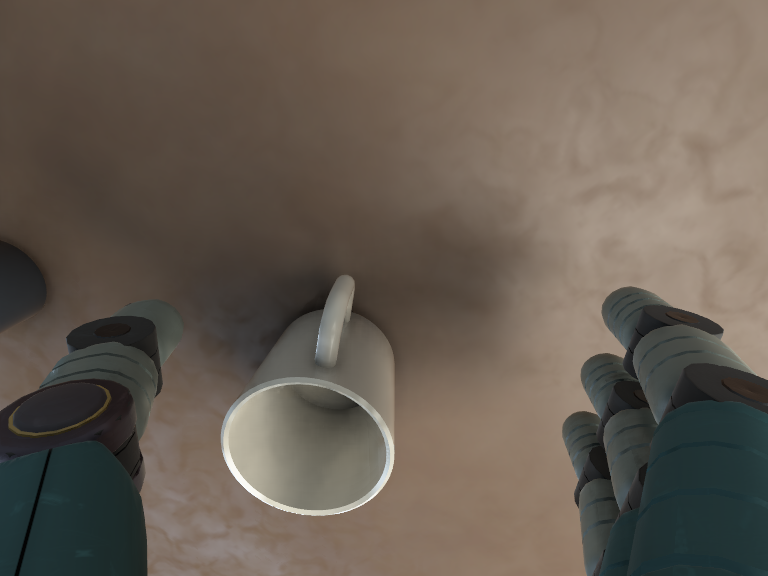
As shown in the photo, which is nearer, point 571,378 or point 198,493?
point 571,378

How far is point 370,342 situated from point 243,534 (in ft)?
0.83

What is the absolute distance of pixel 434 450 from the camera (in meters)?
0.31

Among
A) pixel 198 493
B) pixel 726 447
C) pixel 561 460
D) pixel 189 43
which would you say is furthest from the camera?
pixel 198 493

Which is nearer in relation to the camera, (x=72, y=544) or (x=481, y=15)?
(x=72, y=544)

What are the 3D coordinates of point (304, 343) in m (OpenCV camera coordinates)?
(-0.045, 0.031, 0.216)

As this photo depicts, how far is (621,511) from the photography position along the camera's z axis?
0.406 feet

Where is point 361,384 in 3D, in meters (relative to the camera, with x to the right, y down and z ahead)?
(-0.011, 0.049, 0.193)

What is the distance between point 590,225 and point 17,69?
0.35 meters

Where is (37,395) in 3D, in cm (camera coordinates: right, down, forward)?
(-10.3, 3.2, 11.4)

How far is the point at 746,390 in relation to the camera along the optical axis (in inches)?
3.84

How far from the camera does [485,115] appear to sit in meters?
0.22

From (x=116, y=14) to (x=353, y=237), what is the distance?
0.18 meters

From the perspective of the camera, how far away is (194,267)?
0.859ft

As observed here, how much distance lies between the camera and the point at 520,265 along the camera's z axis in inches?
9.84

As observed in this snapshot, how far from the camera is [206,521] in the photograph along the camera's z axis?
1.140 feet

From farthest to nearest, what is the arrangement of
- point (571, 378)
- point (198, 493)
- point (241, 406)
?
point (198, 493) > point (571, 378) > point (241, 406)

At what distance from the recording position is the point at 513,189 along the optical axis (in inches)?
9.20

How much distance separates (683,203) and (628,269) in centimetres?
4.8

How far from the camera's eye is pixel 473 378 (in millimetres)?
281

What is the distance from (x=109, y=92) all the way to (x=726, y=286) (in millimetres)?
401

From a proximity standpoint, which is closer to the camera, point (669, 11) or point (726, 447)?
point (726, 447)

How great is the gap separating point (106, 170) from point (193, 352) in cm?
13.4
